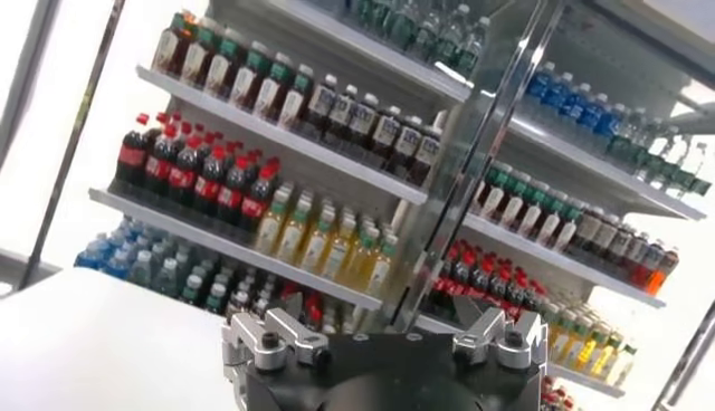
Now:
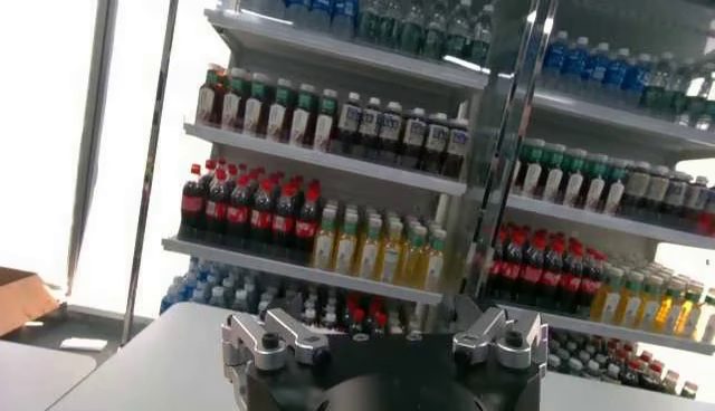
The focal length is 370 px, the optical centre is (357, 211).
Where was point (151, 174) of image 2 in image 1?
[86, 111]
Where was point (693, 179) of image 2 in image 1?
[637, 232]
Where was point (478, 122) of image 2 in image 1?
[452, 134]
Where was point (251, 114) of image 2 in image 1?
[216, 73]
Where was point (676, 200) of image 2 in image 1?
[619, 249]
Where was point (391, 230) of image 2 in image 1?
[343, 226]
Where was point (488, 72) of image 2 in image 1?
[472, 86]
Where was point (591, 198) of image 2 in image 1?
[544, 232]
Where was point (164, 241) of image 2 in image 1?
[92, 191]
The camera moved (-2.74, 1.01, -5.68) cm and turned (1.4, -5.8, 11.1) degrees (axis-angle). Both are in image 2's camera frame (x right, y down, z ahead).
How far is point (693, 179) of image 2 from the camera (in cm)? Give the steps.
In image 1: (637, 232)
Lens distortion: small
Without the rotation = (637, 232) rotated by (-1.4, 5.8, -11.1) degrees = (700, 180)
Parallax in x = 700 - 693 = 7 px, too small to triangulate
Depth by eye ~ 124.2 cm
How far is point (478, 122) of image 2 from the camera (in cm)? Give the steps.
In image 1: (452, 134)
Lens distortion: small
Without the rotation = (452, 134) rotated by (-1.4, 5.8, -11.1) degrees = (476, 120)
Parallax in x = 476 - 478 = -2 px, too small to triangulate
Depth by eye ~ 116.9 cm
